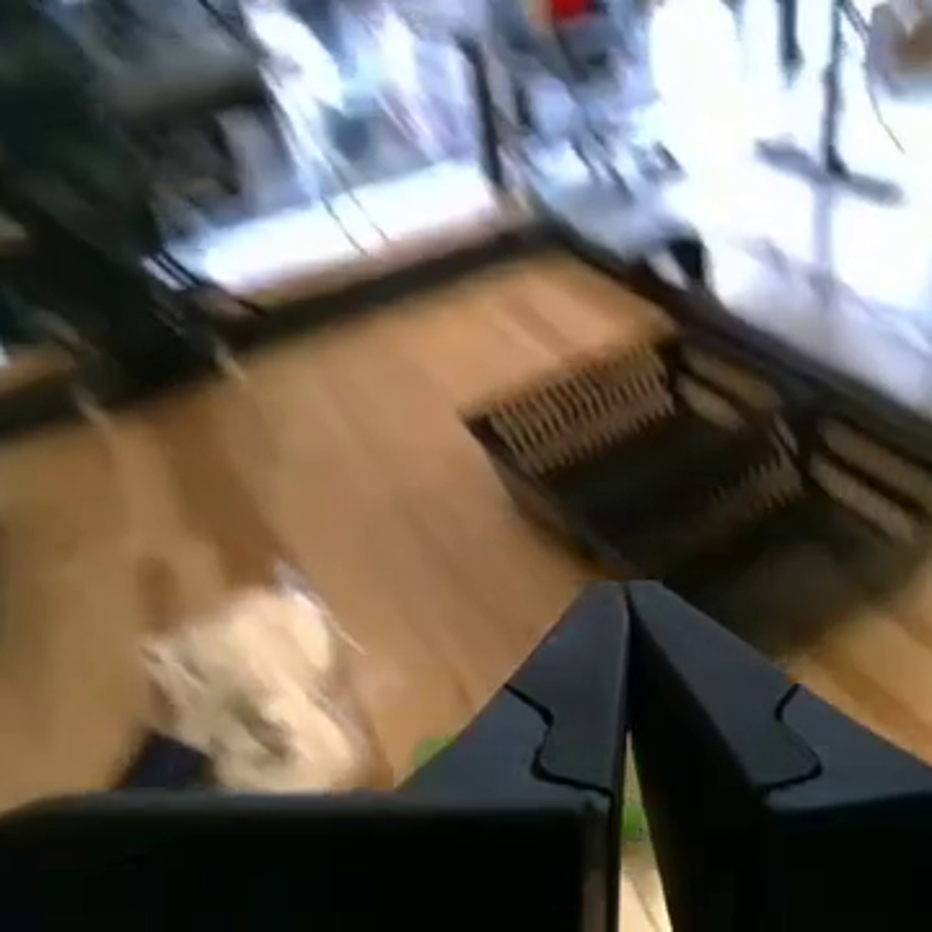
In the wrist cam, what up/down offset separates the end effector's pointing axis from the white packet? Approximately 15.0 cm down.
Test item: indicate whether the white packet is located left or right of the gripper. For the white packet, it's left.
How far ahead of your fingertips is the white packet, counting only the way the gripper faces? 20.0 cm more.
